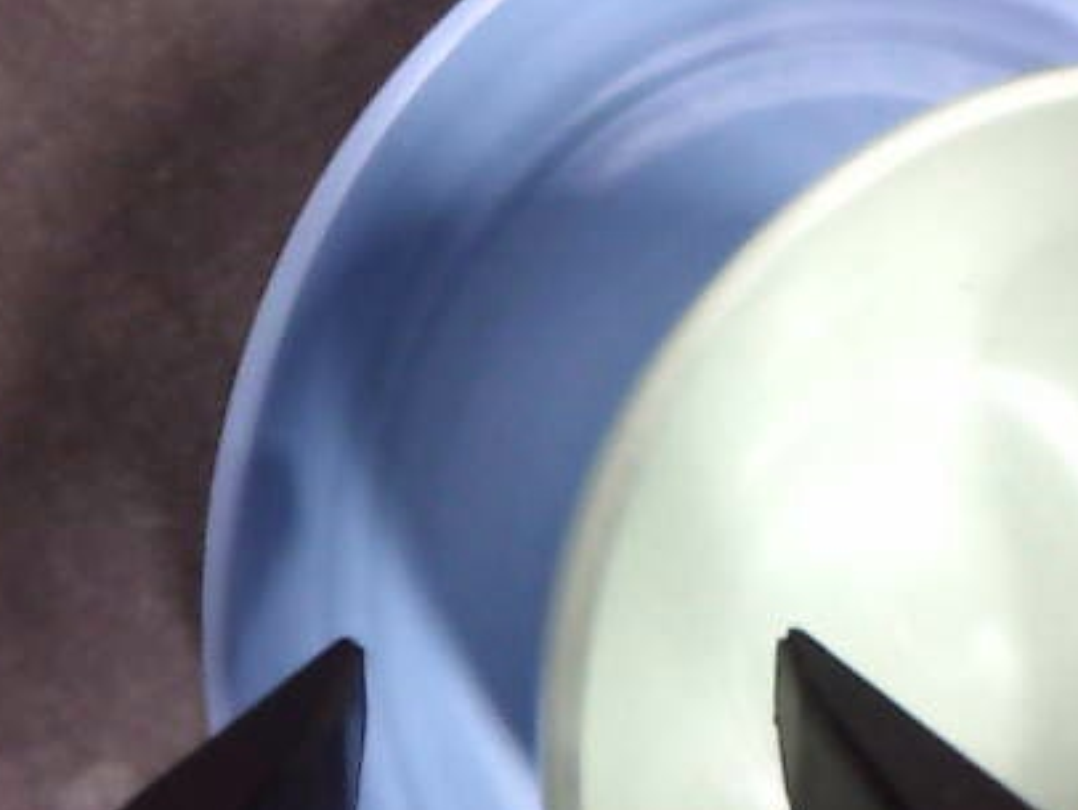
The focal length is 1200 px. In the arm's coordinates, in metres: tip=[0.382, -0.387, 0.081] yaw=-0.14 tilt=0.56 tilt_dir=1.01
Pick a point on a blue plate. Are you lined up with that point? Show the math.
Blue plate: at (734, 19)
Where the gripper would land: (584, 671)
Gap right in the picture: about 0.029 m
Gap up in the picture: about 0.084 m
Picture right, in the arm's axes = (cos(yaw), sin(yaw)) = (cos(-0.14), sin(-0.14)) = (0.990, -0.140)
Picture up, in the arm's axes = (-sin(yaw), cos(yaw)) = (0.140, 0.990)
Move = gap right * picture right + gap up * picture up = 0.029 * (0.990, -0.140) + 0.084 * (0.140, 0.990) = (0.040, 0.079) m
Target = tip + move = (0.382, -0.387) + (0.040, 0.079) = (0.422, -0.308) m
Distance to move = sqrt(0.040^2 + 0.079^2) = 0.089 m
Lined up (within 0.02 m)? 0.089 >= 0.02, so no
